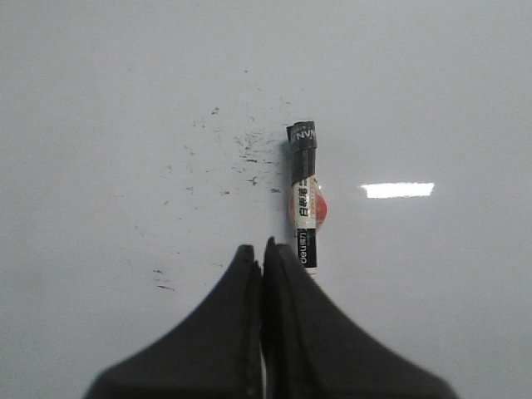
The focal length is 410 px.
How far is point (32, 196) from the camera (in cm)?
33.2
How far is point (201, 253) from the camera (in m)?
0.324
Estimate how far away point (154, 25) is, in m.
0.341
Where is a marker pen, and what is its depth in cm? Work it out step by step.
Location: (305, 195)
Edge pixels: (292, 198), (316, 197)
Size in the image = √((316 − 292)² + (198 − 197)²) = 24 px
Actual size ≈ 1.8 cm
Depth = focal length × actual size ÷ size in the image = 410 × 1.8 ÷ 24 = 30.8 cm
